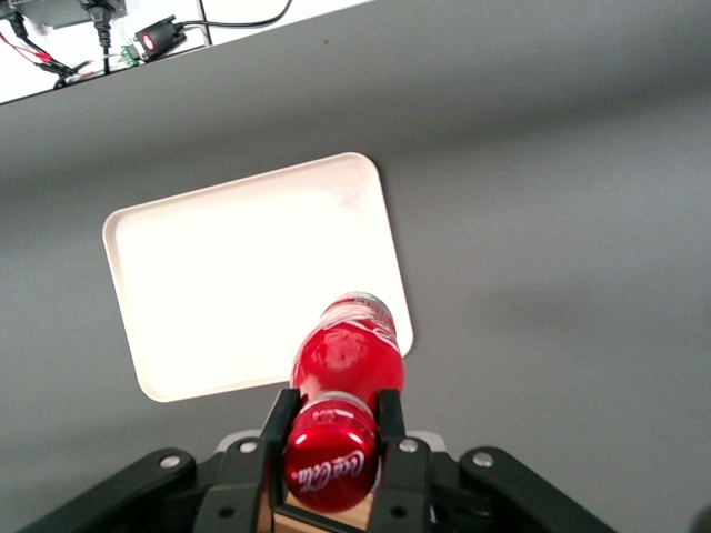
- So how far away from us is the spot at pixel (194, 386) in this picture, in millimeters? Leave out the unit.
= 574
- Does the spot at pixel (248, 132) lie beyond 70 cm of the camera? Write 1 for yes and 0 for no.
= 0
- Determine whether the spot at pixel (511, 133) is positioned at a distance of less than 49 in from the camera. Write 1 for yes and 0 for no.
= 1
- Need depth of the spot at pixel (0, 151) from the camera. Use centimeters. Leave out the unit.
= 58
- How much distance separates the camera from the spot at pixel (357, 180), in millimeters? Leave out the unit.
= 533
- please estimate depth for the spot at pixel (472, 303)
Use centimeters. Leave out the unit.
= 53
